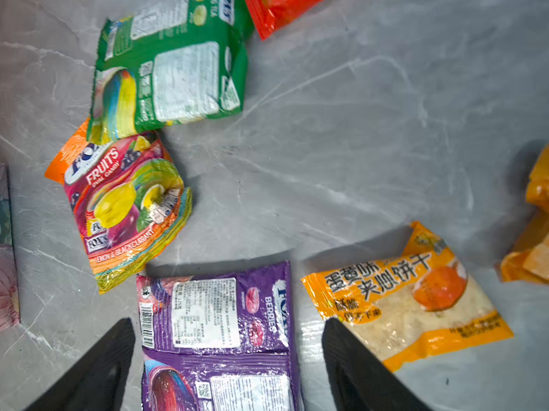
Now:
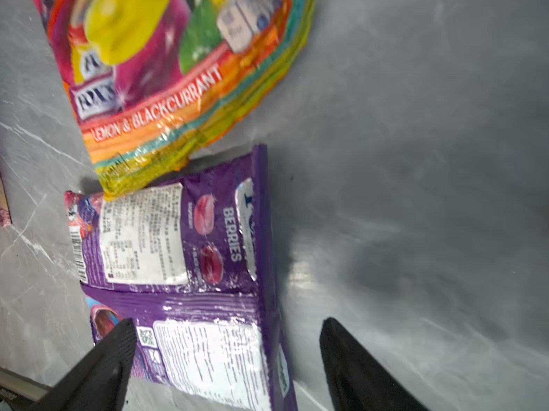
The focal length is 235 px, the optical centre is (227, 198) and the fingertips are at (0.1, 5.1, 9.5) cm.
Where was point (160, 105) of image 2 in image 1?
[128, 245]
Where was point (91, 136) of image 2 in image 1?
[94, 260]
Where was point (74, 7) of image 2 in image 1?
[88, 203]
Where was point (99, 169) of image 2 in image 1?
[97, 277]
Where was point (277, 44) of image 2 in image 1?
[175, 217]
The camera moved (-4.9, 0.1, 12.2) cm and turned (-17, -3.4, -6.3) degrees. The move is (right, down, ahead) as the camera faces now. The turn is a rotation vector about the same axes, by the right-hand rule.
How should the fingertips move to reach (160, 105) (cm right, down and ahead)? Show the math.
In image 1: (128, 245)
Lens distortion: small, but non-square pixels can throw off triangulation
Depth ≈ 9.6 cm
Right of the camera ≈ -2.7 cm
Down from the camera ≈ -3.5 cm
From the fingertips = (right, down, depth) − fingertips = (-2.7, -3.5, 9.6) − (0.1, 5.1, 9.5) = (-2.8, -8.6, 0.1) cm
Between the fingers? no
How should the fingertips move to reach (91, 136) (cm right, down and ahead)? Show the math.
In image 1: (94, 260)
Lens distortion: small, but non-square pixels can throw off triangulation
Depth ≈ 11.4 cm
Right of the camera ≈ -6.6 cm
Down from the camera ≈ -2.8 cm
From the fingertips = (right, down, depth) − fingertips = (-6.6, -2.8, 11.4) − (0.1, 5.1, 9.5) = (-6.7, -7.9, 1.9) cm
Between the fingers? no
